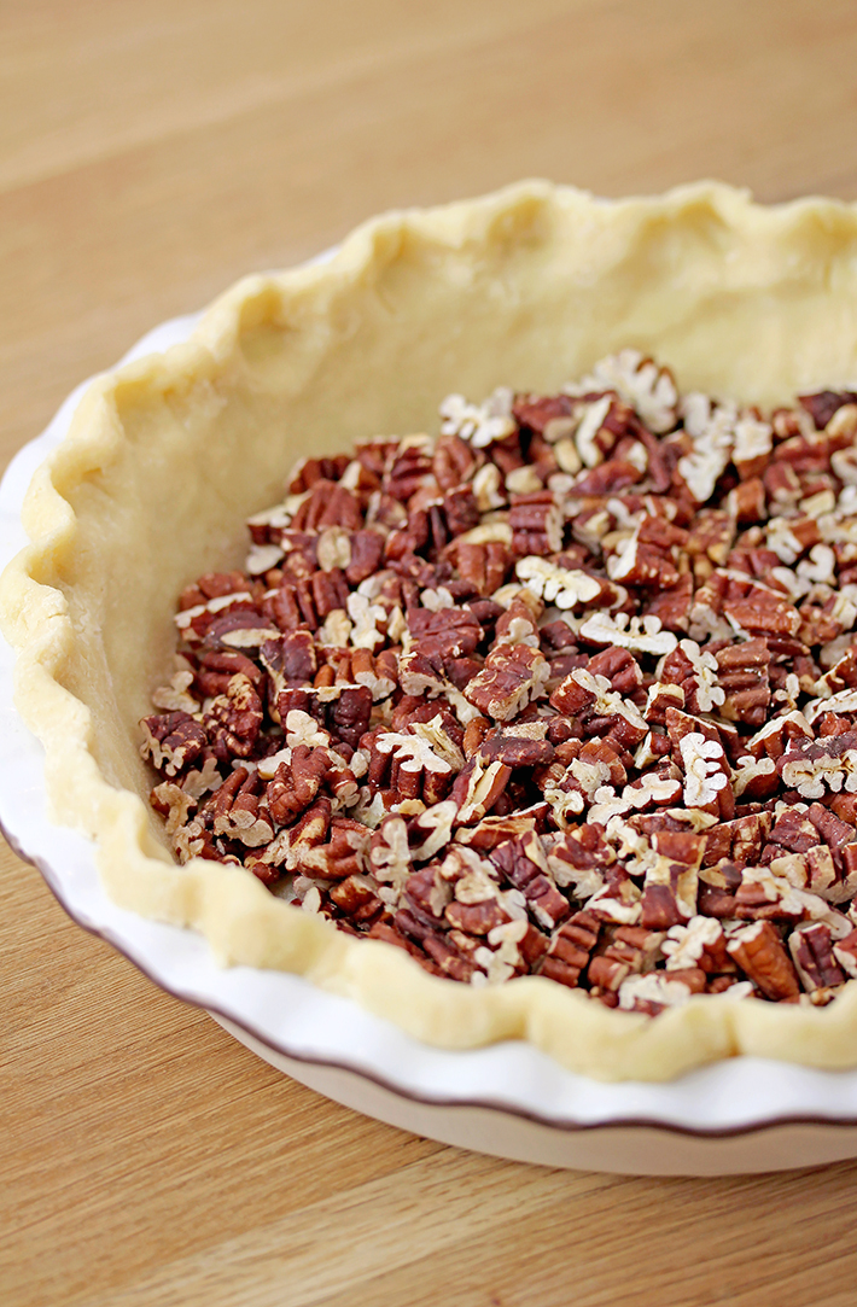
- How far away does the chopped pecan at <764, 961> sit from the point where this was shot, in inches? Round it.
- The chopped pecan at <764, 961> sits about 14 inches away.
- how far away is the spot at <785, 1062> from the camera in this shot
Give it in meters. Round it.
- It's about 0.33 meters away.
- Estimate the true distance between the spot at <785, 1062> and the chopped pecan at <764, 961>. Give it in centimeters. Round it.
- It comes to 3 centimeters.
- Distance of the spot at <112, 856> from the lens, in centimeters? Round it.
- Estimated at 35 centimeters.
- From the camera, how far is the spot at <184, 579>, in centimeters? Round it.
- About 45 centimeters.
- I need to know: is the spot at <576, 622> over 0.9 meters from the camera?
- Nope.
